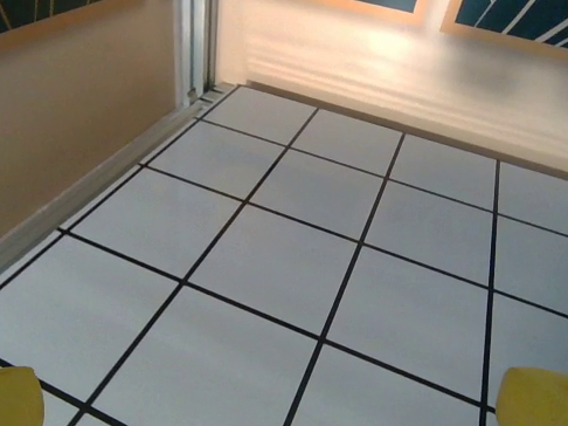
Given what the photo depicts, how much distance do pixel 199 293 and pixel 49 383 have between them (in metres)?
0.10

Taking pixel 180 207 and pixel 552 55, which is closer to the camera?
pixel 180 207

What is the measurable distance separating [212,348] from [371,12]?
1.255 ft

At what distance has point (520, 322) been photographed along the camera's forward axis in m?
0.32

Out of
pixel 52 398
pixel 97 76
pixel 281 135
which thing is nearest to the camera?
pixel 52 398

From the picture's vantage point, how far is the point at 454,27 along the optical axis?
0.47 m

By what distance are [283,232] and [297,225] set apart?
16mm

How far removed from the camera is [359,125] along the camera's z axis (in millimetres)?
511

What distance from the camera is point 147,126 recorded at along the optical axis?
0.53 meters

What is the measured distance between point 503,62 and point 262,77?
0.26 meters

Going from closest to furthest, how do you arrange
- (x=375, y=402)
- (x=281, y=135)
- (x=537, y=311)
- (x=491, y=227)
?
(x=375, y=402)
(x=537, y=311)
(x=491, y=227)
(x=281, y=135)

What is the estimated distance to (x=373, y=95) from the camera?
20.84 inches

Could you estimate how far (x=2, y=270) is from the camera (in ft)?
0.97

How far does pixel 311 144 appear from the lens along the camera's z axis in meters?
0.47

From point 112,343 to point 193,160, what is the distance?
20.1 centimetres

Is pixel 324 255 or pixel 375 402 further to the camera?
pixel 324 255

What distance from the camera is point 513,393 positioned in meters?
0.09

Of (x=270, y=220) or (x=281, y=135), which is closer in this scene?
(x=270, y=220)

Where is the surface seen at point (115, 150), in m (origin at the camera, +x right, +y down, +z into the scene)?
(-0.181, -0.067, 0.487)

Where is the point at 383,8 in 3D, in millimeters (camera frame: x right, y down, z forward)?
(102, -208, 479)

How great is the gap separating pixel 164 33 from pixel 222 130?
0.477 ft

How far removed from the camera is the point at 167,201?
0.37m

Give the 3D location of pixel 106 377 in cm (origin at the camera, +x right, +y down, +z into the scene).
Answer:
(-9.8, 9.1, 24.9)
